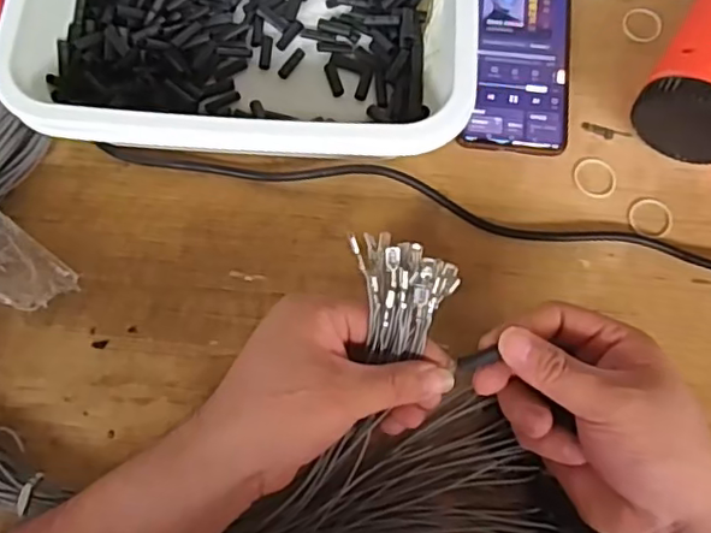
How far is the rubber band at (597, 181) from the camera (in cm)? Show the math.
Endpoints: (571, 178), (616, 178)
Real span ≈ 3.1 cm
Span in the image = 616 - 571 = 45 px
Focal length ≈ 700 px
Depth = focal length × real span / span in the image = 700 × 3.1 / 45 = 48.2 cm
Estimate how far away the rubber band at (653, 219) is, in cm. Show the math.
Endpoints: (626, 217), (673, 217)
Real span ≈ 3.1 cm
Span in the image = 673 - 626 = 47 px
Depth = focal length × real span / span in the image = 700 × 3.1 / 47 = 46.2 cm
